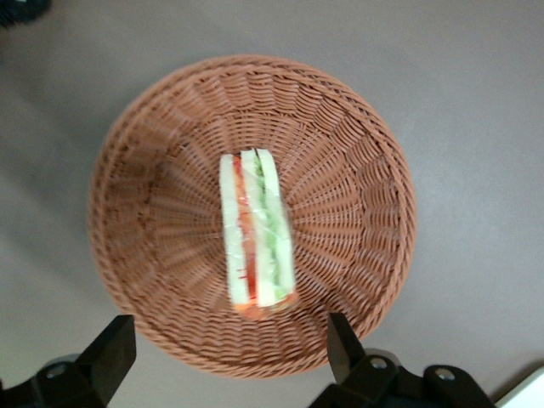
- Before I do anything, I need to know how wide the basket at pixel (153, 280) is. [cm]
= 28.8
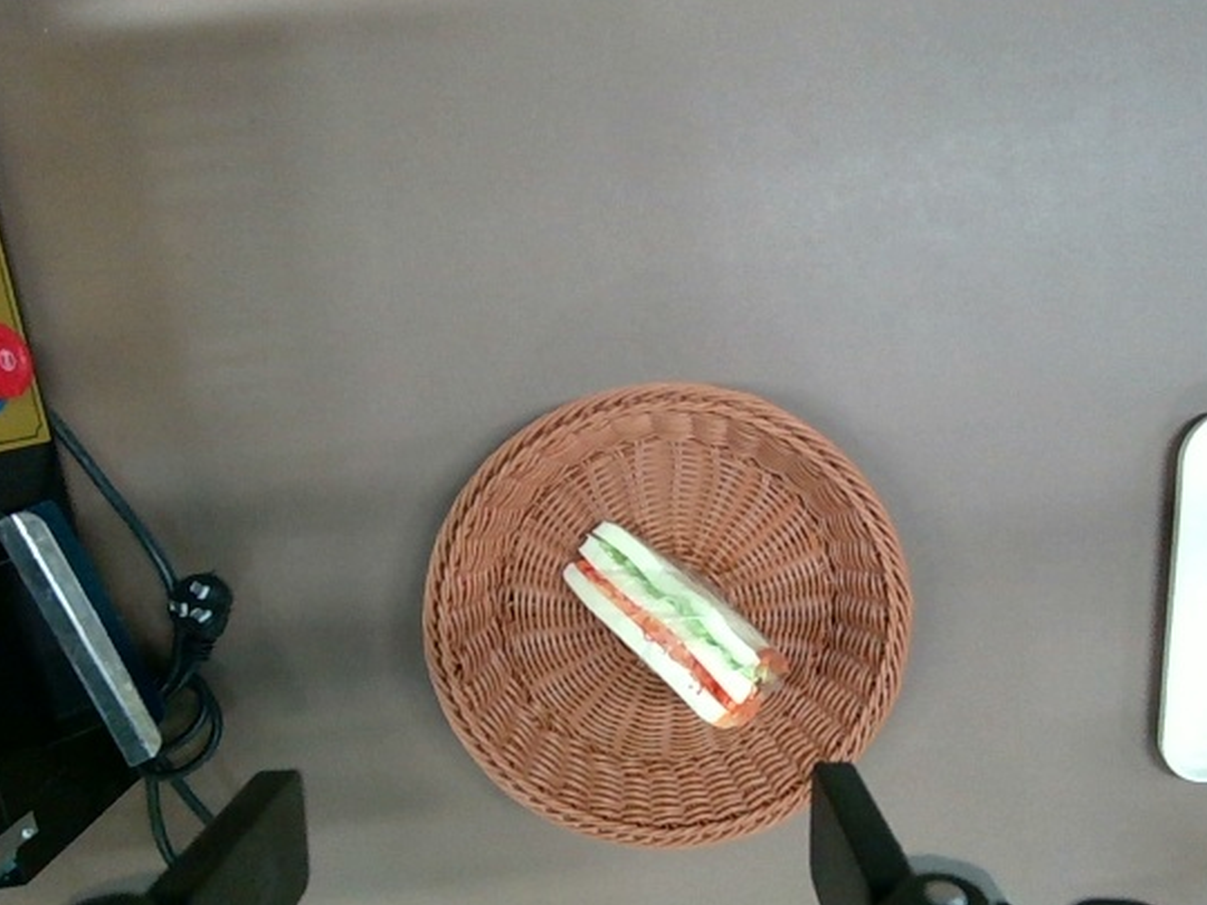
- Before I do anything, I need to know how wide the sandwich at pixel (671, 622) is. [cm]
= 5.4
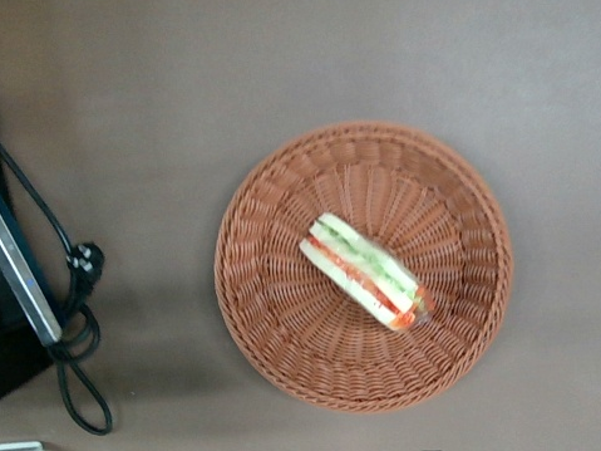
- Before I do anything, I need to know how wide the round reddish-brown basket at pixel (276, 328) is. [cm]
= 29.3
